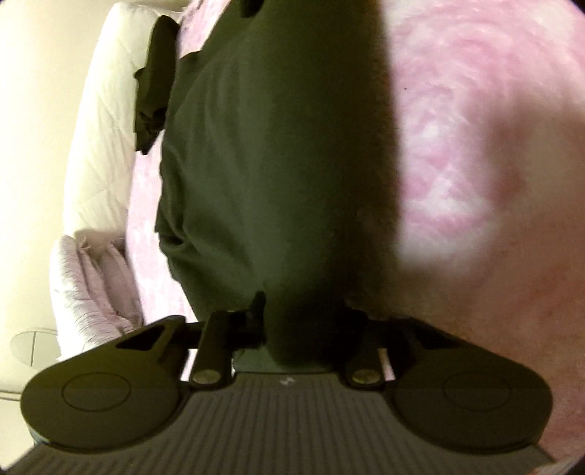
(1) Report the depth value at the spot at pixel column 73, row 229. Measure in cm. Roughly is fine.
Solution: 72 cm
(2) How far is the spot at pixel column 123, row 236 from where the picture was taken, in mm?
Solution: 823 mm
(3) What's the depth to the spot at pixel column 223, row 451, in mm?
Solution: 40 mm
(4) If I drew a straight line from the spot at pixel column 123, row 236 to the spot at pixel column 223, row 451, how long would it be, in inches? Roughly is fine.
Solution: 38 in
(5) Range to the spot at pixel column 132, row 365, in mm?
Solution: 61 mm
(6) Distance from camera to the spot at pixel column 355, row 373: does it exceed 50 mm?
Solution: Yes
